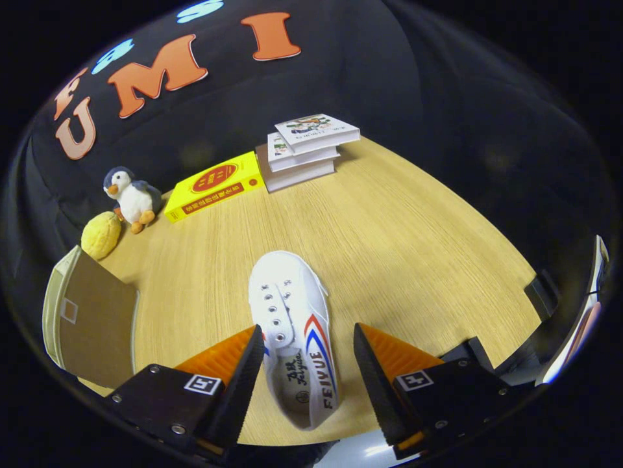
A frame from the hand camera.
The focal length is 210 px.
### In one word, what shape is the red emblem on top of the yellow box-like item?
Oval

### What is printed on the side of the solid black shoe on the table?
The shoe is not black; it is white, with FEIYUE printed on its side.

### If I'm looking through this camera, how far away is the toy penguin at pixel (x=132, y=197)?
430 millimetres.

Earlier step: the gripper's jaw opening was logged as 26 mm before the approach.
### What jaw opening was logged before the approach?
26 mm

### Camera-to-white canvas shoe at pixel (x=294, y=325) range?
177 millimetres.

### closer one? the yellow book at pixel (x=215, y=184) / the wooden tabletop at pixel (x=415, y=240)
The wooden tabletop.

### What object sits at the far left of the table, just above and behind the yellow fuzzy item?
A toy penguin

